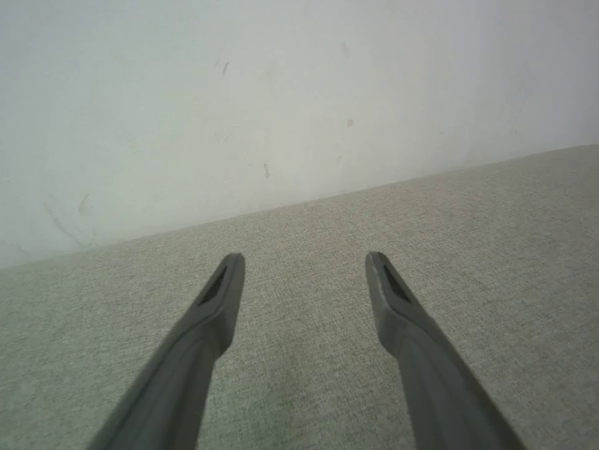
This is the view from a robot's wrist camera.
Query: what depth is the spot at column 77, row 246 at
In centimetres, please. Return JSON.
Result: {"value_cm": 41.5}
Query: Is distance camera to the spot at column 229, row 392 smaller than 10 centimeters? Return JSON.
Result: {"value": false}
Query: I need to know: is the spot at column 541, row 121 over 130 centimeters from the camera? Return JSON.
Result: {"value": false}
Query: Could you estimate how far the spot at column 264, row 151 is from the camera, in centimetres? Return JSON.
Result: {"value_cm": 41.9}
